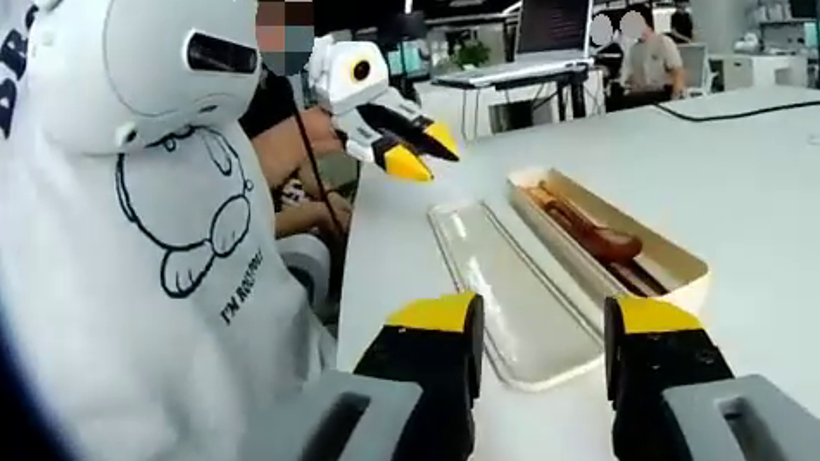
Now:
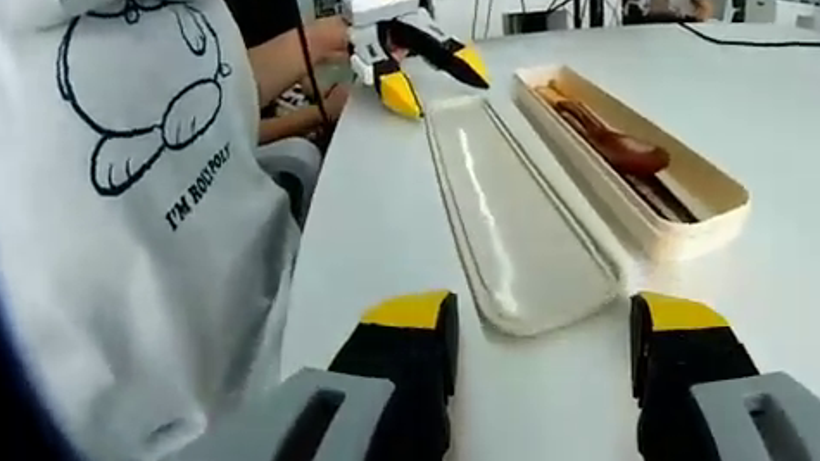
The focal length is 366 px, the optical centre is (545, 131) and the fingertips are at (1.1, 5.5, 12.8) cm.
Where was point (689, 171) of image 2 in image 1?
[660, 253]
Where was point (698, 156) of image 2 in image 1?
[666, 240]
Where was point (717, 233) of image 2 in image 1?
[685, 302]
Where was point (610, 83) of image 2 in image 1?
[592, 182]
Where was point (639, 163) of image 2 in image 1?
[619, 251]
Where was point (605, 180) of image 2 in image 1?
[590, 270]
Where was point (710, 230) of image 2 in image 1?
[679, 298]
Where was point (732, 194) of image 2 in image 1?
[695, 266]
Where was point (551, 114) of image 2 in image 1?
[543, 216]
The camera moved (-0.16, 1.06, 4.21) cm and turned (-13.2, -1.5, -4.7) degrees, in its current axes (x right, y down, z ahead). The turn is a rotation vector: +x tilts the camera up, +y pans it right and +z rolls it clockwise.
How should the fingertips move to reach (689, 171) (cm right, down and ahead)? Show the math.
Match in image 1: (660, 253)
Lens distortion: small
Corrected for the turn = (660, 253) rotated by (13.2, 1.5, 4.7) degrees = (658, 174)
Shift in x = 658 - 689 = -31 px
Pixels from centre = 658 - 545 = 113 px
Depth = (focal length × move right - pixels from centre × move ahead) / shift = (366 × (-0.16) - 113 × 4.21) / (-31) = (-58.56 - 475.73) / (-31) = -534.29 / (-31) = 17.2 cm
Right of the camera ≈ 7.2 cm
Down from the camera ≈ 2.0 cm
Offset = (right, down, depth) - fingertips = (7.2, 2.0, 17.2) - (1.1, 5.5, 12.8) = (6.1, -3.5, 4.4) cm
Would closing now pinch that exact spot? no
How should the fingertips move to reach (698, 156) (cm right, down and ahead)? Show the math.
Match in image 1: (666, 240)
Lens distortion: small
Corrected for the turn = (666, 240) rotated by (13.2, 1.5, 4.7) degrees = (666, 163)
Shift in x = 666 - 698 = -32 px
Pixels from centre = 666 - 545 = 121 px
Depth = (focal length × move right - pixels from centre × move ahead) / shift = (366 × (-0.16) - 121 × 4.21) / (-32) = (-58.56 - 509.41) / (-32) = -567.97 / (-32) = 17.7 cm
Right of the camera ≈ 7.9 cm
Down from the camera ≈ 1.3 cm
Offset = (right, down, depth) - fingertips = (7.9, 1.3, 17.7) - (1.1, 5.5, 12.8) = (6.8, -4.2, 4.9) cm
Would closing now pinch that exact spot? no
